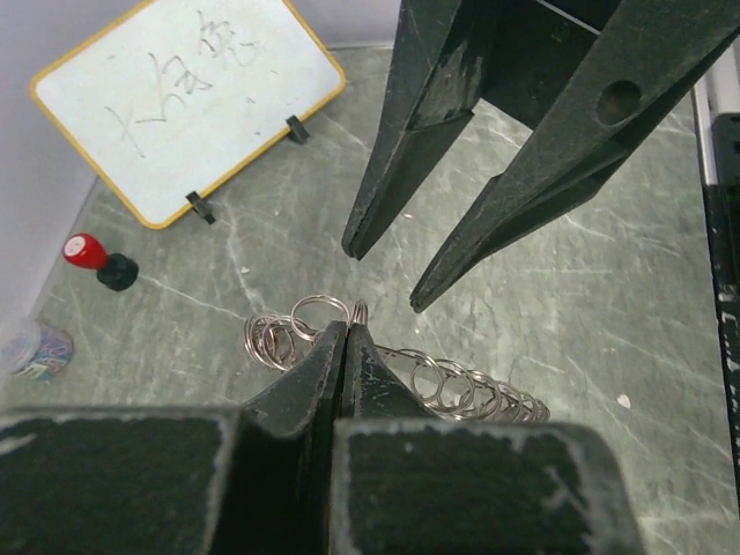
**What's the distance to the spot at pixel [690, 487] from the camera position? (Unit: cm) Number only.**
33.3

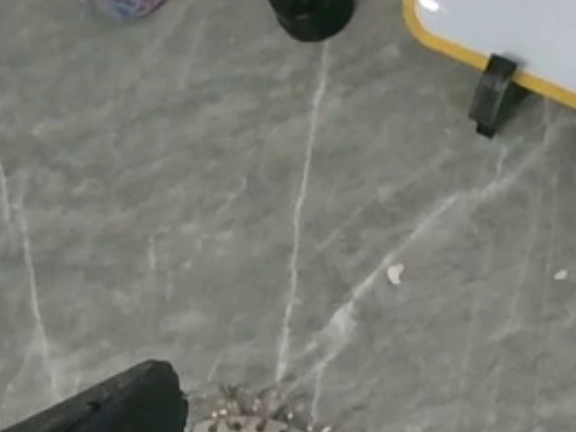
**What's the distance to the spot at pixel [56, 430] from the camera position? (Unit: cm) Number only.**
11.8

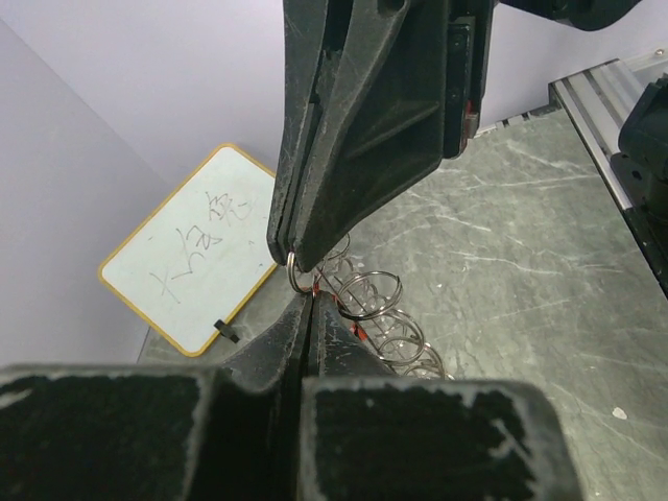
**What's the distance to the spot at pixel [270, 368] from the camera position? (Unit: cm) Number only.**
8.0

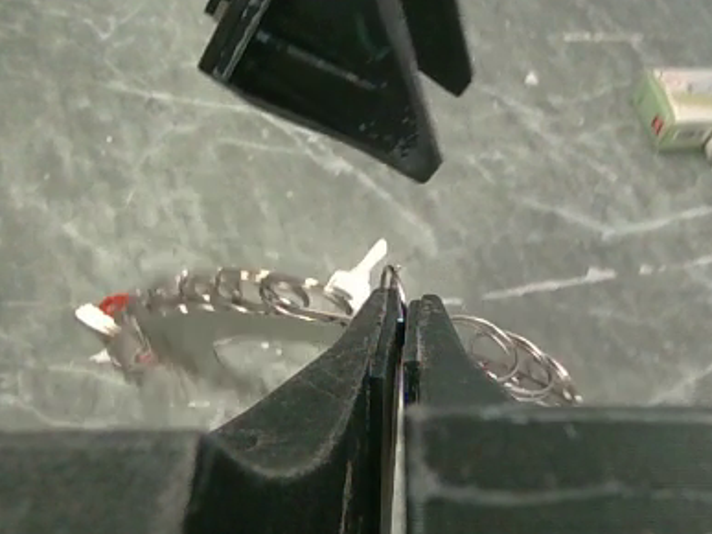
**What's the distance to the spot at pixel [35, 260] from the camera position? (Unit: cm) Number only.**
43.4

